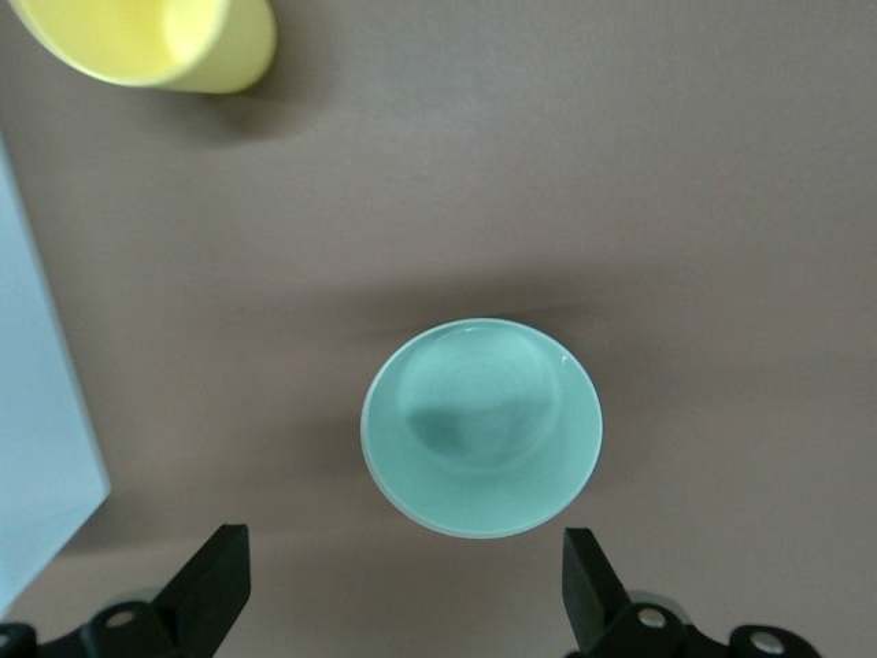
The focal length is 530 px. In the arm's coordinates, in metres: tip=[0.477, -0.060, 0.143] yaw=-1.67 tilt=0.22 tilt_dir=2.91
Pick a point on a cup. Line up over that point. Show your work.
Cup: pixel (211, 47)
Spot straight below the gripper: (432, 360)
Gap right in the picture ~ -0.080 m
Gap up in the picture ~ 0.156 m
Picture right, in the arm's axes = (cos(yaw), sin(yaw)) = (cos(-1.67), sin(-1.67)) = (-0.099, -0.995)
Picture up, in the arm's axes = (-sin(yaw), cos(yaw)) = (0.995, -0.099)
Move = gap right * picture right + gap up * picture up = -0.080 * (-0.099, -0.995) + 0.156 * (0.995, -0.099) = (0.163, 0.064) m
Target = tip + move = (0.477, -0.060) + (0.163, 0.064) = (0.640, 0.004) m
Length of the move = sqrt(0.163**2 + 0.064**2) = 0.175 m
Already lined up (within 0.02 m)? 0.175 >= 0.02, so no
